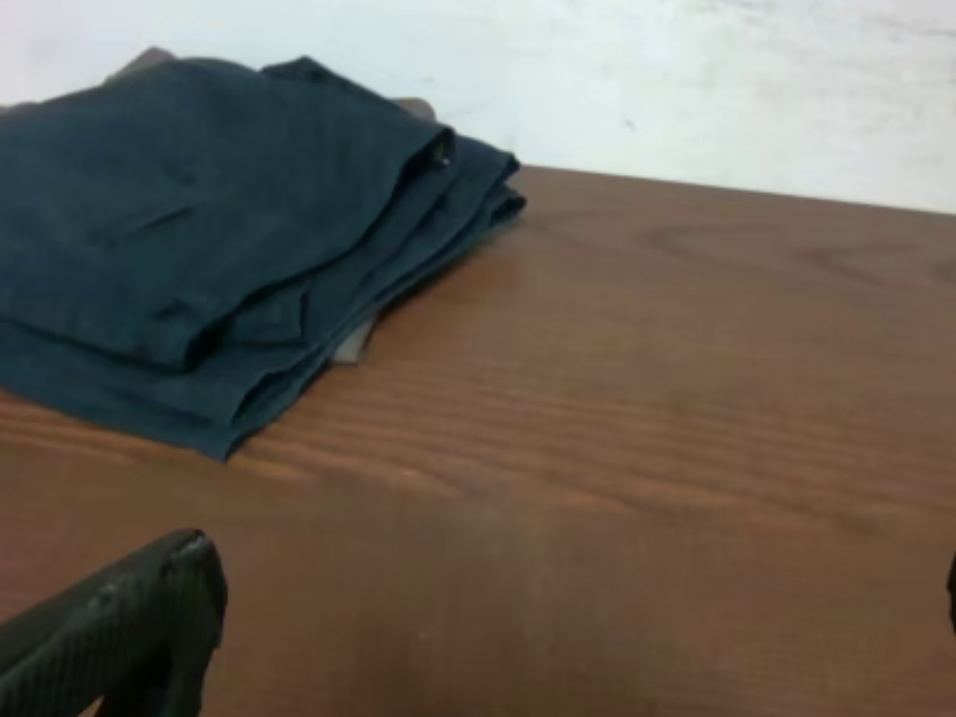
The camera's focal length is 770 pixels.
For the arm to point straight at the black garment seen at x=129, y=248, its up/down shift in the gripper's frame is 7 cm down.
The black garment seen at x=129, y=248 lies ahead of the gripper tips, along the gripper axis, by 26 cm.
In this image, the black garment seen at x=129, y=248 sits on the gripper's left.
